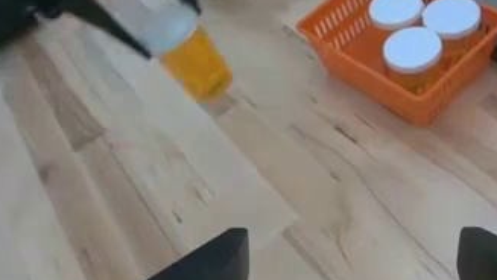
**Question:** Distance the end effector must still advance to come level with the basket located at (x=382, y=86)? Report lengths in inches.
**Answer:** 12.2 inches

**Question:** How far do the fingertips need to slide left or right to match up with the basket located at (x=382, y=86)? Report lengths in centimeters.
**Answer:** Right 5.1 centimeters

